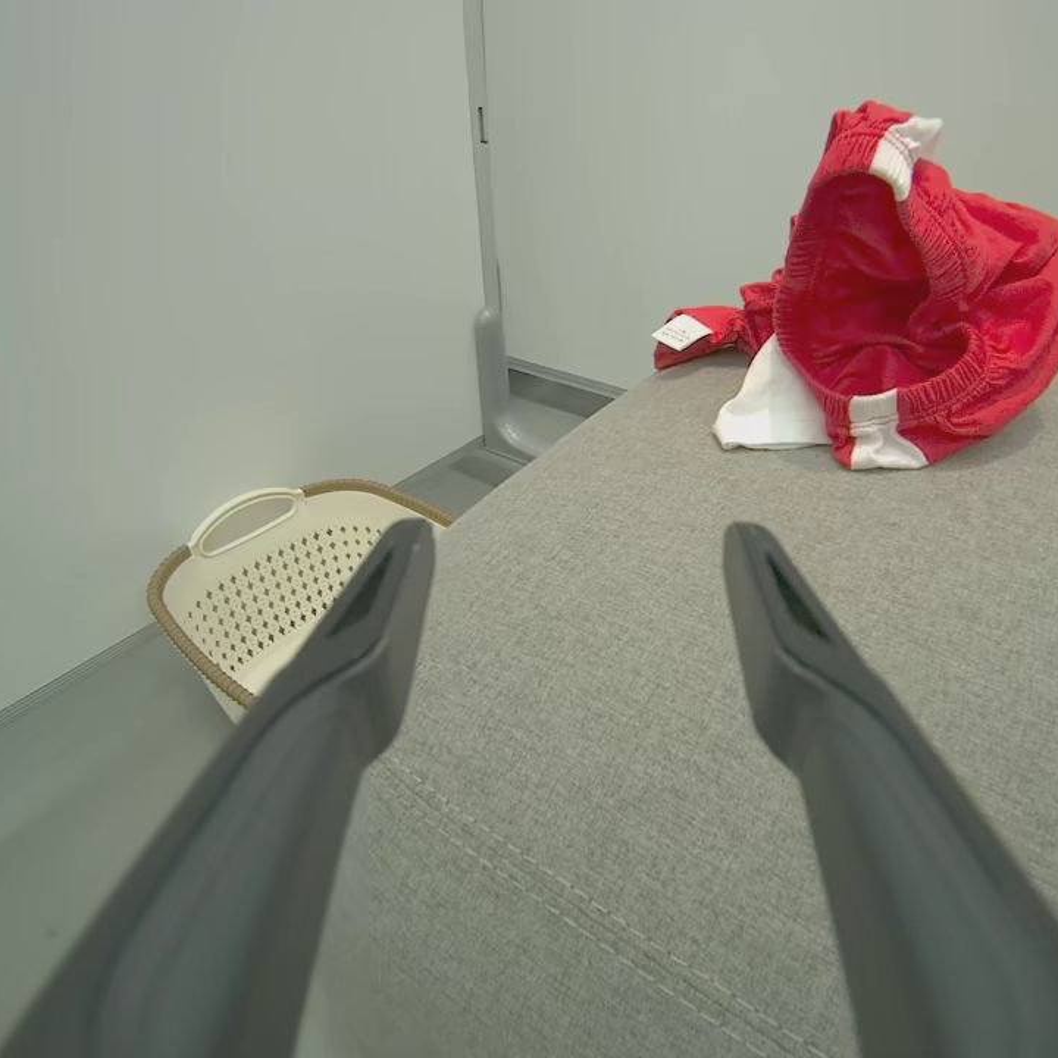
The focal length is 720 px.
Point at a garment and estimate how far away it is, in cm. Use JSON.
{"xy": [913, 310], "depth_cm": 34.6}
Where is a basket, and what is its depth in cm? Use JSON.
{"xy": [240, 597], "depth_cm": 70.6}
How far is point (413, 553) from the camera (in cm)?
9.6
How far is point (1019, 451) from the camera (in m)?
0.34
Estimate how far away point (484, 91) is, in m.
0.99
